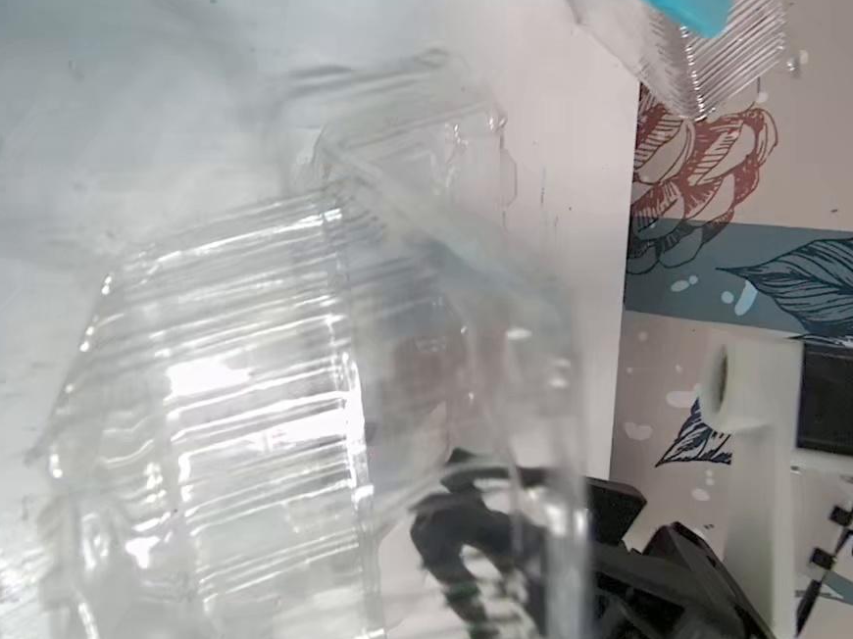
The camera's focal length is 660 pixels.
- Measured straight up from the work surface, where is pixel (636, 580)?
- 0.107 metres
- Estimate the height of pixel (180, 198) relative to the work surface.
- 0.000 metres
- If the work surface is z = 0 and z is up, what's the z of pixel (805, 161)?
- 0.124 metres
